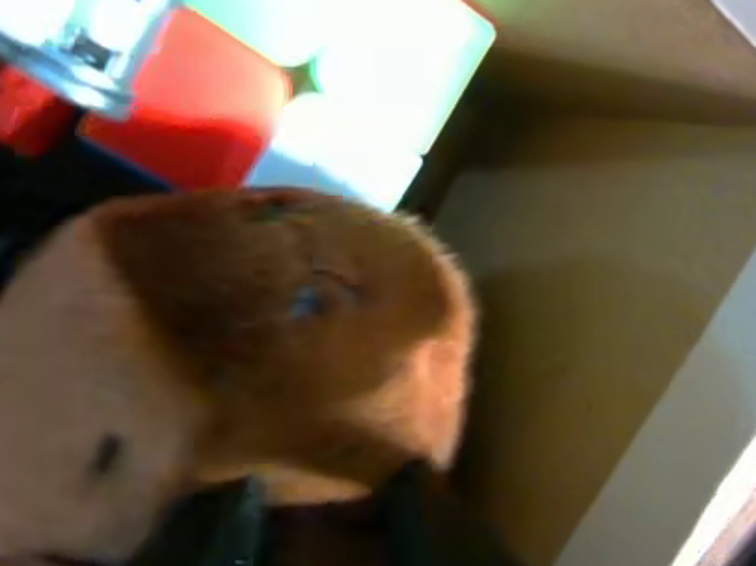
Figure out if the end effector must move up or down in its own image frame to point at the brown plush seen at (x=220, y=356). Up
